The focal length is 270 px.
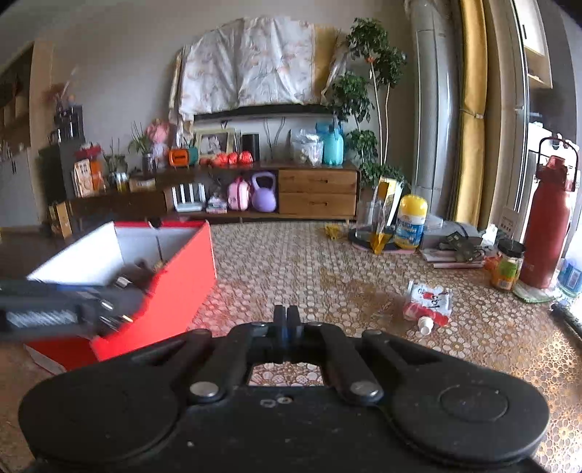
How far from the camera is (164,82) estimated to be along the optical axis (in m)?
1.64

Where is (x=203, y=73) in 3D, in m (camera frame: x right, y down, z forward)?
(-0.582, -1.228, 1.559)

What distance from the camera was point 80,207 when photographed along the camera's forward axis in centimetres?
183.0

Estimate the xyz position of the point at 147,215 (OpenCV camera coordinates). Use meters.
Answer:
(-1.021, -0.241, 1.805)

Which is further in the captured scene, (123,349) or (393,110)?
(393,110)

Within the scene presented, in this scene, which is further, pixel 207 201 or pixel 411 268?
pixel 207 201

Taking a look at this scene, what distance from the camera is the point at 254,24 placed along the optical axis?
4.332ft

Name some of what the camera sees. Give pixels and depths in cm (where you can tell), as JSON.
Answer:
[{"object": "yellow-capped bottle", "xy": [411, 222], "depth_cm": 48.7}, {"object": "glass", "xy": [367, 222]}, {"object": "patterned table", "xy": [309, 266], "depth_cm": 47.5}, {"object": "small jar", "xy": [507, 267], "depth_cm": 34.6}, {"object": "red flask", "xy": [549, 226]}, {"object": "box", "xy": [175, 291], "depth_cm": 28.8}]

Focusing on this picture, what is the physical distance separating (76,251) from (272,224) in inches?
17.73

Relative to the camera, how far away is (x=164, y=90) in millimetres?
1672

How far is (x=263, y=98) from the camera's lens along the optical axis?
5.061 feet

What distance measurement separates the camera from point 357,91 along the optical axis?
1.38 metres

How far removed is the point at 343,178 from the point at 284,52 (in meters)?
0.92

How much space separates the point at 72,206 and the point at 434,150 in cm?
281.7

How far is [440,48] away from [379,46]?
0.37 m

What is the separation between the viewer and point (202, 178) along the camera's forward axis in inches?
72.03

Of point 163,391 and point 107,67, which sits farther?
point 107,67

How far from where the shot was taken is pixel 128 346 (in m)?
0.20
